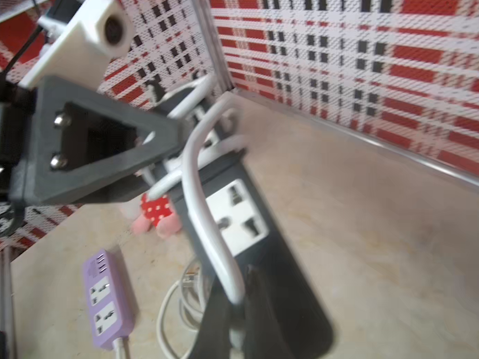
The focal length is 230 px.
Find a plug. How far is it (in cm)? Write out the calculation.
Position in the image: (109, 311)
Edges: (98, 251), (114, 339)
Apparent size = √((114 - 98)² + (339 - 251)²) = 89 px
Real size ≈ 15.3 cm
Distance = focal length × real size / apparent size = 230 × 15.3 / 89 = 39.5 cm
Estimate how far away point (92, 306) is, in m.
0.392
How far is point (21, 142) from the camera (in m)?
0.125
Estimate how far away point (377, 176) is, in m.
0.444
